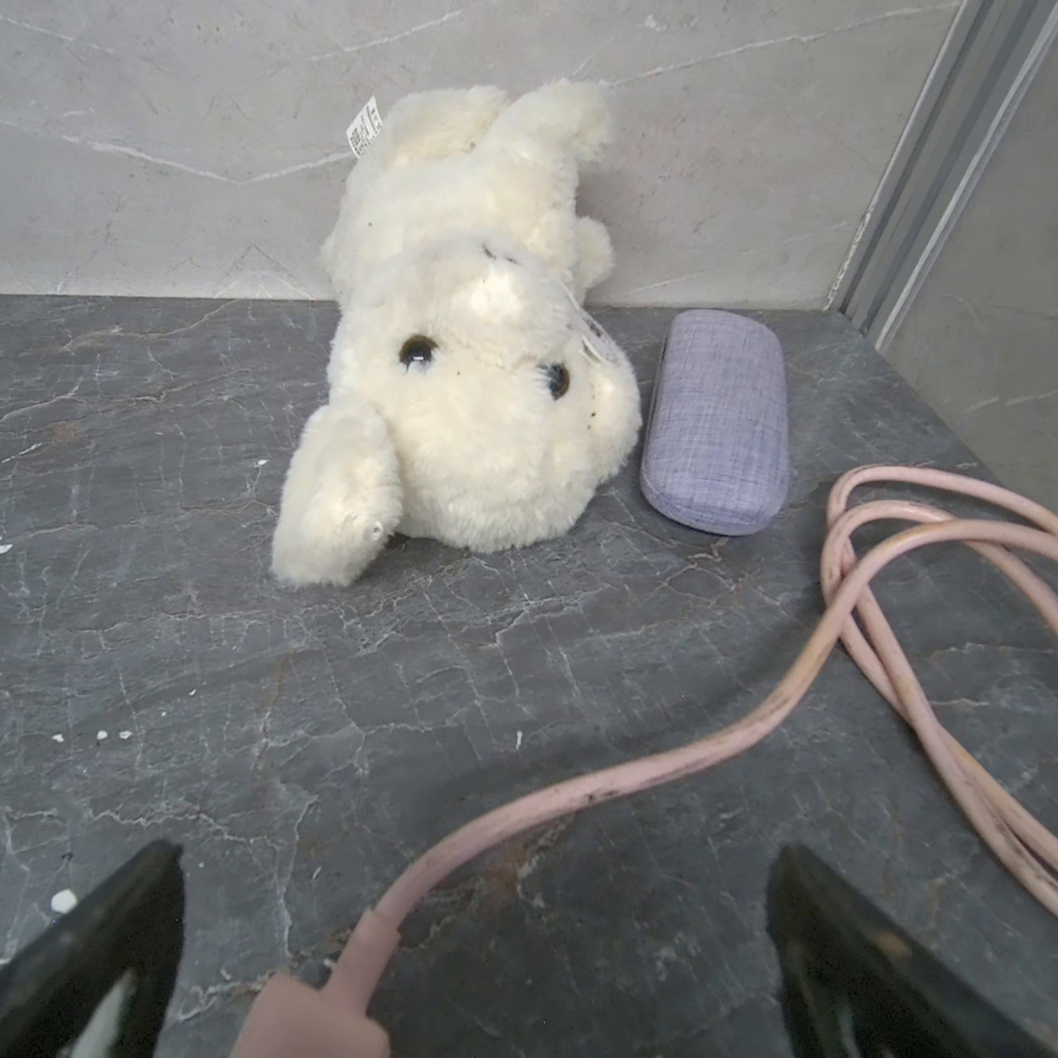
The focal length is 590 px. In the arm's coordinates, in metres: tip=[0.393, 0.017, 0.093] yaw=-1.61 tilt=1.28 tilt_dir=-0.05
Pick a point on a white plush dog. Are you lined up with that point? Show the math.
White plush dog: at (466, 438)
Where the gripper would land if lowered straight down: (471, 996)
Gap right in the image ≈ -0.008 m
Gap up in the image ≈ 0.140 m
Image right, in the arm's axes = (cos(yaw), sin(yaw)) = (cos(-1.61), sin(-1.61)) = (-0.039, -0.999)
Image up, in the arm's axes = (-sin(yaw), cos(yaw)) = (0.999, -0.039)
Move = gap right * image right + gap up * image up = -0.008 * (-0.039, -0.999) + 0.140 * (0.999, -0.039) = (0.140, 0.003) m
Target = tip + move = (0.393, 0.017) + (0.140, 0.003) = (0.533, 0.020) m
Length of the move = sqrt(0.140^2 + 0.003^2) = 0.140 m
Lined up (within 0.02 m)? 0.140 >= 0.02, so no
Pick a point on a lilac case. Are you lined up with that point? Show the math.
Lilac case: at (713, 465)
Where the gripper would land if lowered straight down: (471, 996)
Gap right in the image ≈ 0.097 m
Gap up in the image ≈ 0.170 m
Image right, in the arm's axes = (cos(yaw), sin(yaw)) = (cos(-1.61), sin(-1.61)) = (-0.039, -0.999)
Image up, in the arm's axes = (-sin(yaw), cos(yaw)) = (0.999, -0.039)
Move = gap right * image right + gap up * image up = 0.097 * (-0.039, -0.999) + 0.170 * (0.999, -0.039) = (0.166, -0.104) m
Target = tip + move = (0.393, 0.017) + (0.166, -0.104) = (0.559, -0.087) m
Length of the move = sqrt(0.166^2 + (-0.104)^2) = 0.196 m
Lined up (within 0.02 m)? 0.196 >= 0.02, so no
